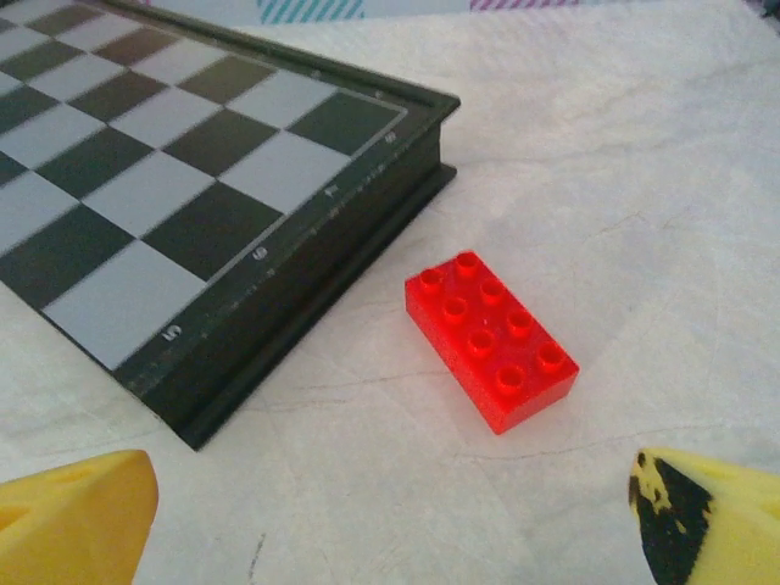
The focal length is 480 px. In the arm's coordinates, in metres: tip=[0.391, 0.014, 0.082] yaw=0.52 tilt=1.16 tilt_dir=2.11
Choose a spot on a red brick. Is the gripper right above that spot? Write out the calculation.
Red brick: pixel (491, 339)
Spot straight below the gripper: (403, 553)
Error right in the image ≈ 0.032 m
Error up in the image ≈ 0.060 m
Image right, in the arm's axes = (cos(yaw), sin(yaw)) = (cos(0.52), sin(0.52)) = (0.868, 0.497)
Image up, in the arm's axes = (-sin(yaw), cos(yaw)) = (-0.497, 0.868)
Move = error right * image right + error up * image up = 0.032 * (0.868, 0.497) + 0.060 * (-0.497, 0.868) = (-0.002, 0.068) m
Target = tip + move = (0.391, 0.014) + (-0.002, 0.068) = (0.389, 0.082) m
Length of the move = sqrt((-0.002)^2 + 0.068^2) = 0.068 m
Lined up (within 0.02 m)? 0.068 >= 0.02, so no
